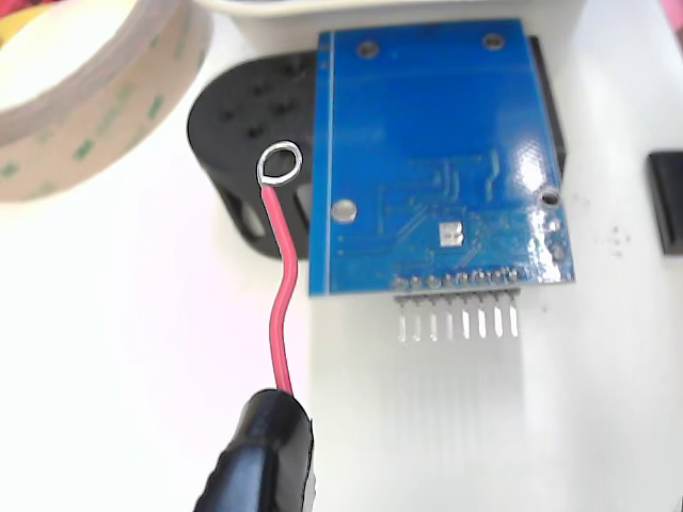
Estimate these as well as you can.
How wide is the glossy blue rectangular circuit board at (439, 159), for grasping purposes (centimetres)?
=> 8.7 centimetres
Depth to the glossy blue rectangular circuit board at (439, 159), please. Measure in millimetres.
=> 258 millimetres
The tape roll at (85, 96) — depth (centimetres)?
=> 34.4 centimetres
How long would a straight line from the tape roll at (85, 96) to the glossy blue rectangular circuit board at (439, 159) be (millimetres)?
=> 195 millimetres
